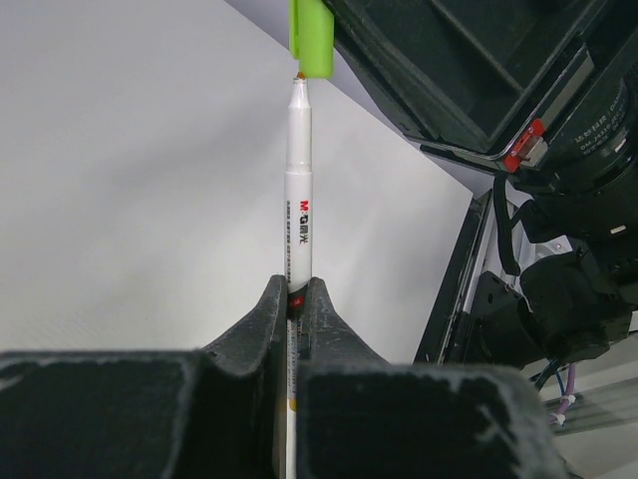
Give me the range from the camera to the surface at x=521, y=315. 38.4 centimetres
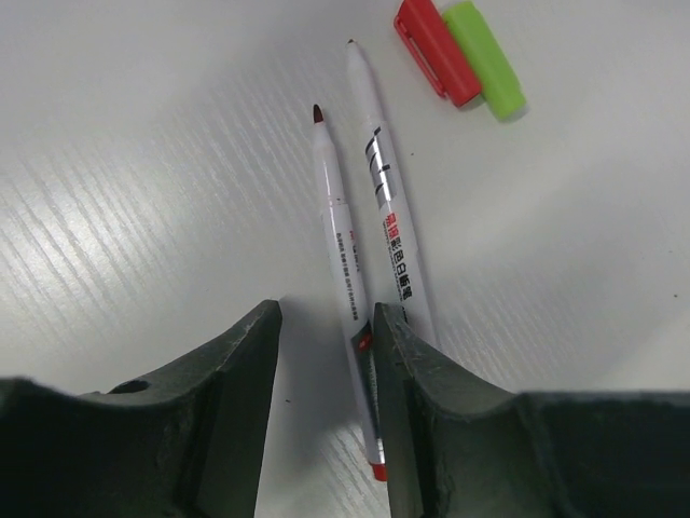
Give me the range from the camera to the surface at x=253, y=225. 14.8 centimetres
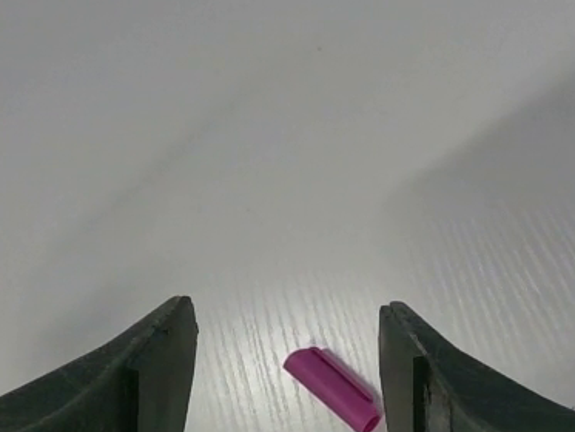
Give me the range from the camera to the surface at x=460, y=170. 22.6 centimetres
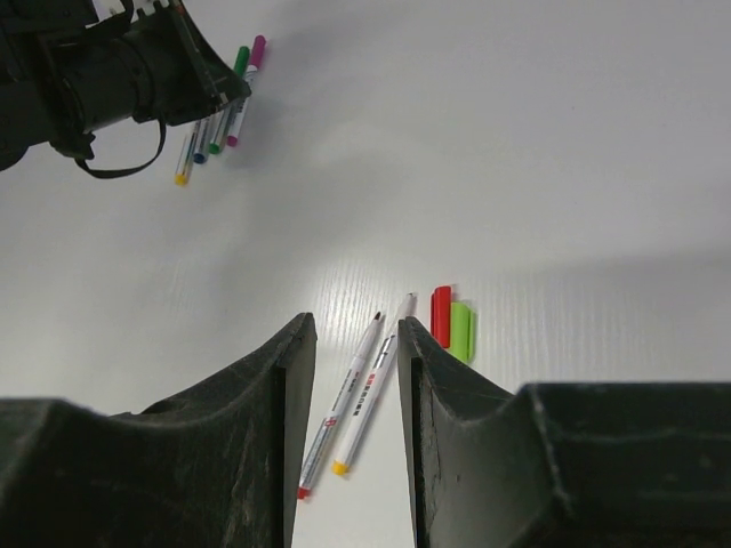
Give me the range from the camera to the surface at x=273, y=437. 9.8 centimetres
